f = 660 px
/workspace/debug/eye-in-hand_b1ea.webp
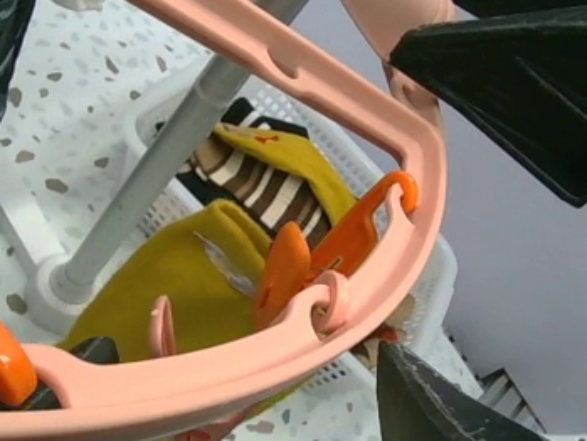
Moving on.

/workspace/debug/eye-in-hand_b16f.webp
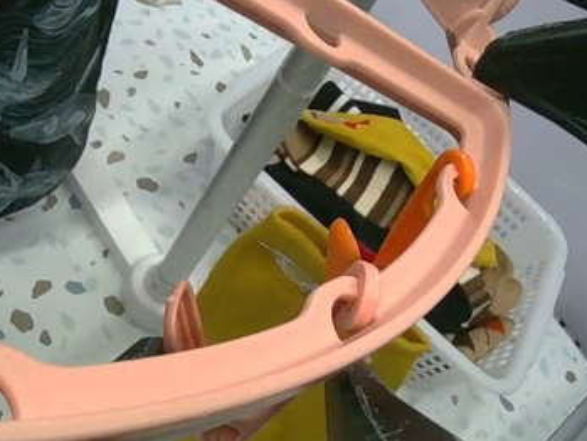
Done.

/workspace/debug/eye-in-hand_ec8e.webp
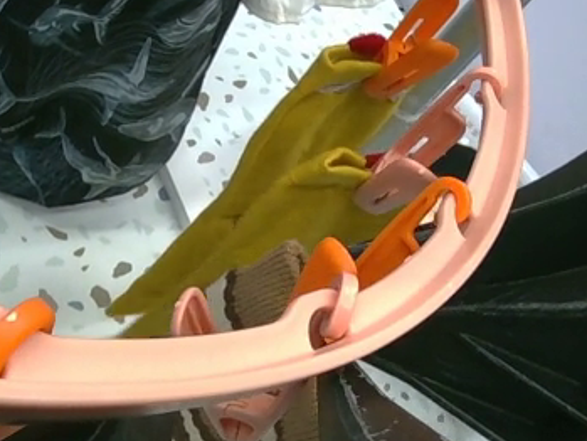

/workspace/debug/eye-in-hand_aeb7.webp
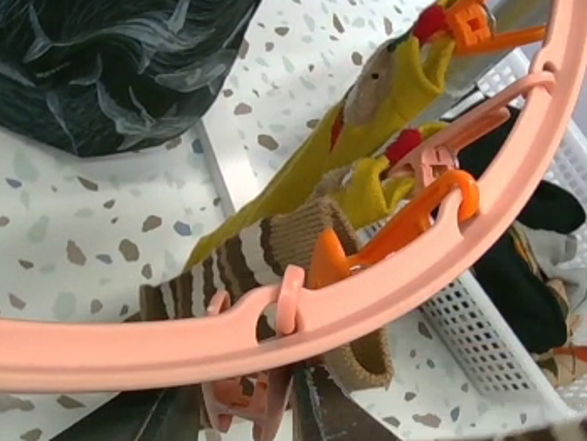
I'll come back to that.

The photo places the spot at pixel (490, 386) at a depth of 59.0 cm.
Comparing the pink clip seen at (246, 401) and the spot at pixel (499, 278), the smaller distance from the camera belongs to the pink clip seen at (246, 401).
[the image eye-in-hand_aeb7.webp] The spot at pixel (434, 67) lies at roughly 24.4 cm from the camera.
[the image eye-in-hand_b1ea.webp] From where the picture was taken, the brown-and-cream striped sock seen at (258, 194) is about 65.9 cm away.
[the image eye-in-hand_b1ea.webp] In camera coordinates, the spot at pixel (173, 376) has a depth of 10.4 cm.
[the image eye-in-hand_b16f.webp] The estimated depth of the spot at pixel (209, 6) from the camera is 78.9 cm.
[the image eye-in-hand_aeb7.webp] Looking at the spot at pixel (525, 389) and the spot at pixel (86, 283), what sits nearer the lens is the spot at pixel (86, 283).
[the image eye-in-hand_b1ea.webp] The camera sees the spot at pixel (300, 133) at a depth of 72.3 cm.
